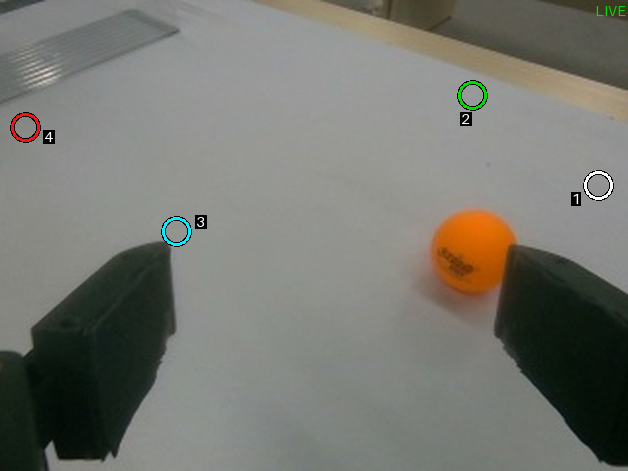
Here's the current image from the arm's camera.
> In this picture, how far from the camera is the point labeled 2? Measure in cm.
35.5 centimetres
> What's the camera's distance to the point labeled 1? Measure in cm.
28.1 centimetres
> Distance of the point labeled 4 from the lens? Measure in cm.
32.6 centimetres
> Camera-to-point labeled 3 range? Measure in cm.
25.3 centimetres
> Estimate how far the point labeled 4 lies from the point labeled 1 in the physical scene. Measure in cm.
41.8 centimetres
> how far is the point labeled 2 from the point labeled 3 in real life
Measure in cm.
26.2 centimetres
